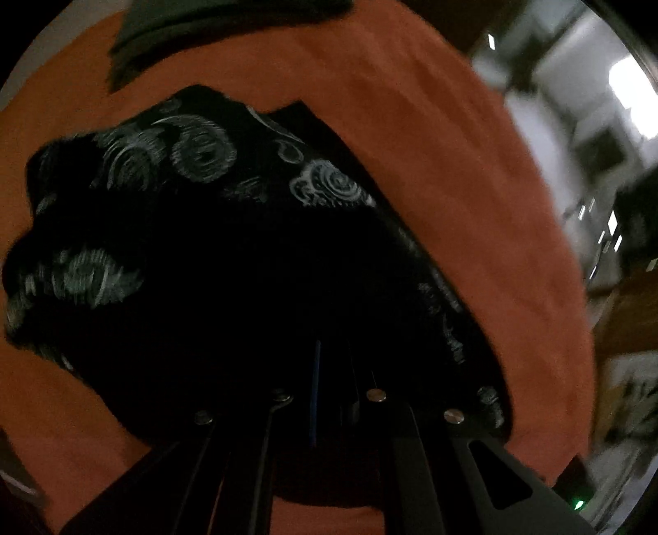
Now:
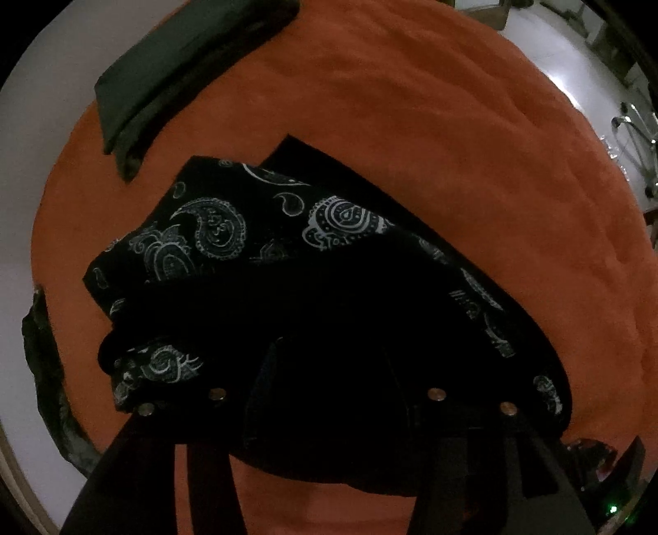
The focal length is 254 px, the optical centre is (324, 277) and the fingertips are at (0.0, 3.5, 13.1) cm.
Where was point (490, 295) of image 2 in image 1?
[453, 297]
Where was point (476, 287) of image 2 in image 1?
[441, 286]
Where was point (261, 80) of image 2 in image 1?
[289, 50]
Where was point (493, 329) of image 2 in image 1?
[450, 330]
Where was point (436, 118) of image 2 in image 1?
[431, 139]
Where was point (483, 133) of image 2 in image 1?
[466, 165]
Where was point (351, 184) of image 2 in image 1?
[344, 161]
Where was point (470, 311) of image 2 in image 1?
[432, 308]
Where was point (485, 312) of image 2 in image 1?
[445, 313]
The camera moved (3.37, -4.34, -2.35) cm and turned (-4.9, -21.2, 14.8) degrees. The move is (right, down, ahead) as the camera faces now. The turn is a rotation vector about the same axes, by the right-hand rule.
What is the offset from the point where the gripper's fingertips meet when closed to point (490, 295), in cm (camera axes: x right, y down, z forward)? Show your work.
Same point in image 1: (453, 297)
Lens distortion: large, but it has little effect on this depth
With the camera's turn undone = (453, 297) rotated by (4.9, 21.2, -14.8) degrees = (605, 218)
Parallax in x = 605 - 490 = 115 px
Pixels from centre = 605 - 324 = 281 px
Depth = (focal length * move right - pixels from centre * move ahead) / parallax = (254 * 3.37 - 281 * (-2.35)) / 115 = (855.98 - (-660.35)) / 115 = 1516.33 / 115 = 13.2 cm
Right of the camera ≈ 10.3 cm
Down from the camera ≈ 1.1 cm
From the fingertips = (right, down, depth) - fingertips = (10.3, 1.1, 13.2) - (0.0, 3.5, 13.1) = (10.3, -2.4, 0.1) cm
If I closed now, would that point be between the fingertips? no
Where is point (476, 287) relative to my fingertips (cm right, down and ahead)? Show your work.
Same point in image 1: (441, 286)
Lens distortion: large, but it has little effect on this depth
With the camera's turn undone = (441, 286) rotated by (4.9, 21.2, -14.8) degrees = (581, 209)
Parallax in x = 581 - 476 = 105 px
Pixels from centre = 581 - 324 = 257 px
Depth = (focal length * move right - pixels from centre * move ahead) / parallax = (254 * 3.37 - 257 * (-2.35)) / 105 = (855.98 - (-603.95)) / 105 = 1459.93 / 105 = 13.9 cm
Right of the camera ≈ 9.5 cm
Down from the camera ≈ 0.6 cm
From the fingertips = (right, down, depth) - fingertips = (9.5, 0.6, 13.9) - (0.0, 3.5, 13.1) = (9.5, -2.9, 0.8) cm
If I closed now, would that point be between the fingertips? no
